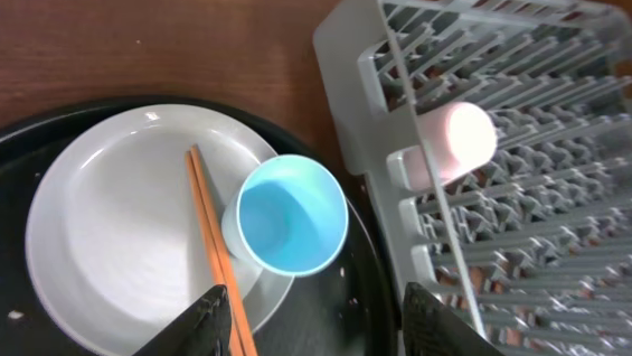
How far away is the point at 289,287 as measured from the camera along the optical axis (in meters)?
0.287

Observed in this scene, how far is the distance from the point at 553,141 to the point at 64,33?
589 millimetres

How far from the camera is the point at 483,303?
0.380 meters

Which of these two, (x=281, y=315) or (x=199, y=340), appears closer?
(x=199, y=340)

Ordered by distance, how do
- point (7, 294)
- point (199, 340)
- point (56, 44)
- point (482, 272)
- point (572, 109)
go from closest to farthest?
1. point (199, 340)
2. point (7, 294)
3. point (56, 44)
4. point (482, 272)
5. point (572, 109)

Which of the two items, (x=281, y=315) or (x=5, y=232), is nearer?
(x=5, y=232)

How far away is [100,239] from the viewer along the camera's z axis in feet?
0.838

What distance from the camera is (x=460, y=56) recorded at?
43.1 cm

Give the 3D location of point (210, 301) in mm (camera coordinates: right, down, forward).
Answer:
(-24, 28, 82)

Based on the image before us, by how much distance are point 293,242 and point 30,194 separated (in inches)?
7.18

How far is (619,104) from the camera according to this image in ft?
1.813

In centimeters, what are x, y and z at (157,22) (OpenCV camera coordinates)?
(-14.2, -13.9, 32.3)

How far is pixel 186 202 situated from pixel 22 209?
10.4 cm

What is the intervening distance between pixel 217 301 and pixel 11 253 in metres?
0.232

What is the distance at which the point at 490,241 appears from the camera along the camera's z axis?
16.04 inches

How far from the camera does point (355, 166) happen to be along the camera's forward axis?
35.4 cm

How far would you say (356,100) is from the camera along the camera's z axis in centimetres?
34.2

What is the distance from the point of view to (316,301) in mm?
316

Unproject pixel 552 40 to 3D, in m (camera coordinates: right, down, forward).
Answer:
(0.289, -0.168, 0.436)

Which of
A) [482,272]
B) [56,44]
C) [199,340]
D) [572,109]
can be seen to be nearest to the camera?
[199,340]

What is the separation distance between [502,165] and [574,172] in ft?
0.462

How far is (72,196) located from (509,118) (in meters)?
0.507

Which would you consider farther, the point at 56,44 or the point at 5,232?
the point at 56,44
